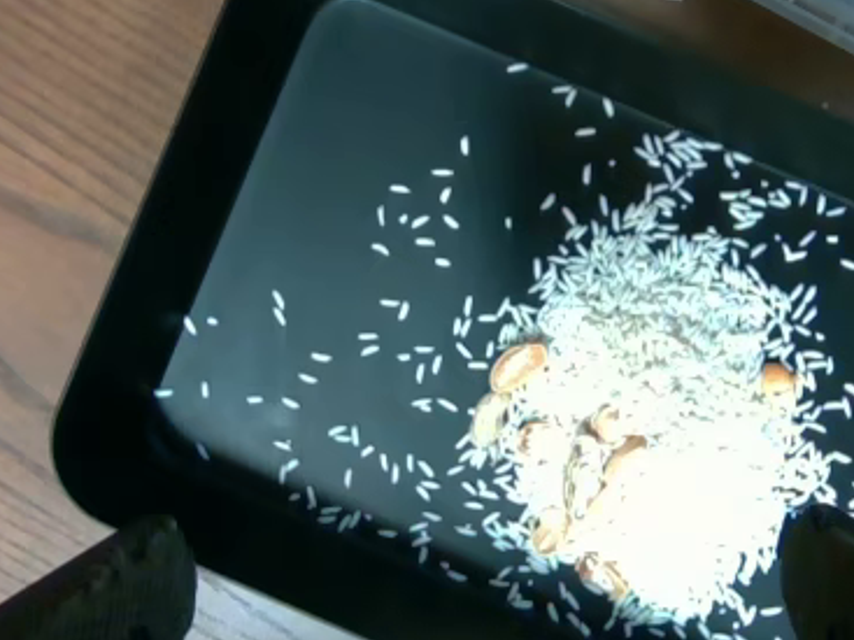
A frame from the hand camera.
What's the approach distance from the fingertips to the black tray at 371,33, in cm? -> approx. 18.9 cm
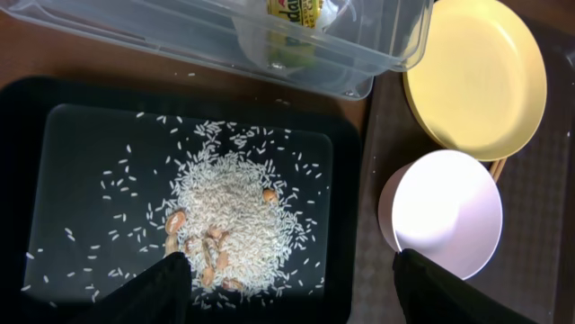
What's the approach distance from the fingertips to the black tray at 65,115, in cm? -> approx. 15.8 cm
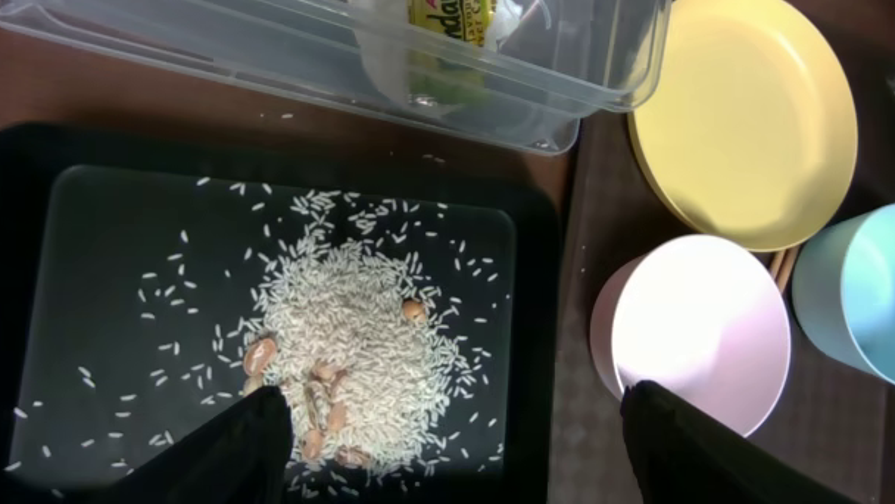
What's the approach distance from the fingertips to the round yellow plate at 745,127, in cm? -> approx. 27.4 cm
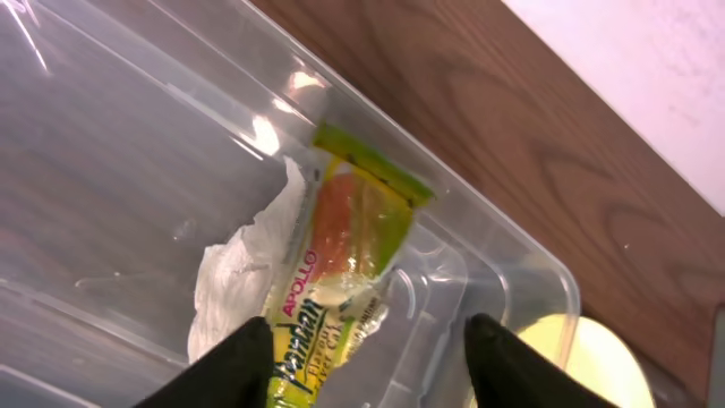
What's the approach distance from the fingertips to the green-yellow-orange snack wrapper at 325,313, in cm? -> approx. 5.6 cm
